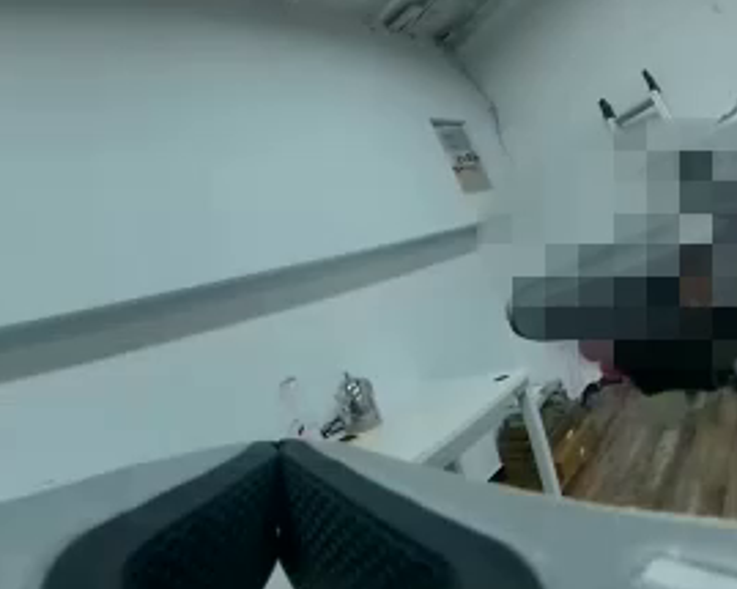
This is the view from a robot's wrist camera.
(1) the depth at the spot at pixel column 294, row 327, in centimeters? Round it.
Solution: 169 centimeters.
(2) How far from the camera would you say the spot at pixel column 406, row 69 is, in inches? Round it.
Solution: 105 inches.
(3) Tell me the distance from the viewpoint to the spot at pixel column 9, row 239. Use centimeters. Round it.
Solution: 93 centimeters.
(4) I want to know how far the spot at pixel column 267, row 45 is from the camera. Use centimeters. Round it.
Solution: 185 centimeters.
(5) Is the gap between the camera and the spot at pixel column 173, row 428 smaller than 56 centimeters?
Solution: No.
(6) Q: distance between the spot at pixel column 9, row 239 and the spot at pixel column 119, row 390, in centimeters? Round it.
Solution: 60 centimeters.
